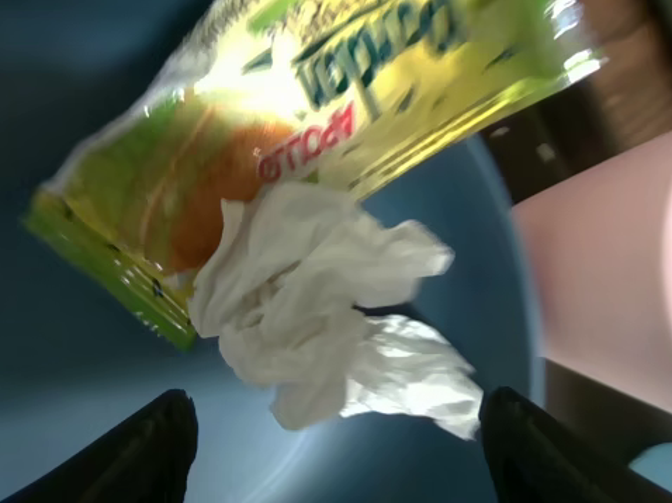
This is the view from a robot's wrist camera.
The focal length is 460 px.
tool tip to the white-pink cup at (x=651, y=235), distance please About 7.3 cm from the white-pink cup at (x=651, y=235).
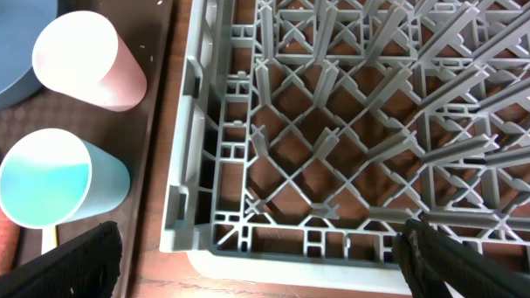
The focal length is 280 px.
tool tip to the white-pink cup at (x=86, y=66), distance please About 25.1 cm from the white-pink cup at (x=86, y=66).
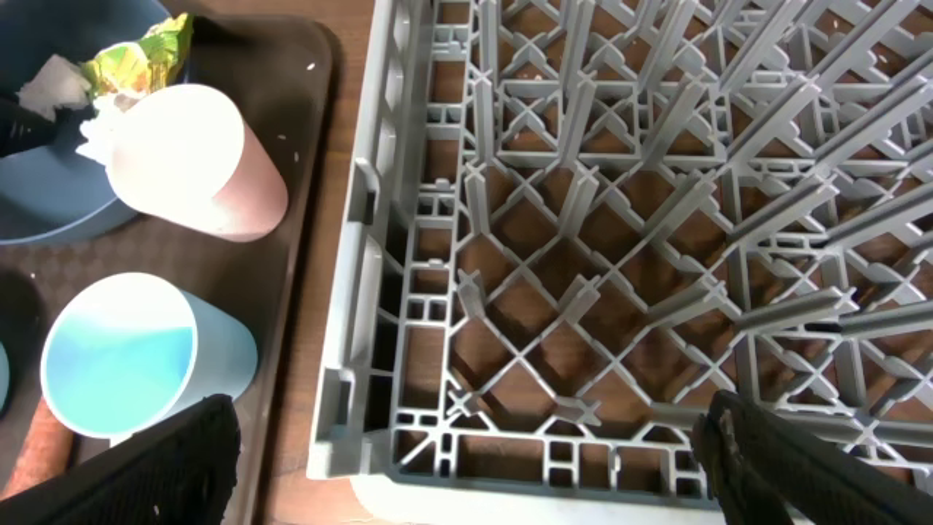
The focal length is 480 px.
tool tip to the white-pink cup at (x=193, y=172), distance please About 24.9 cm from the white-pink cup at (x=193, y=172).
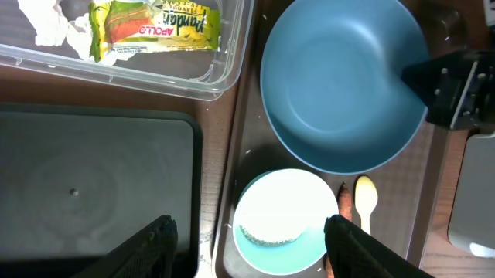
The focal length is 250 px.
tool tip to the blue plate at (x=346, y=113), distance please About 26.4 cm from the blue plate at (x=346, y=113).
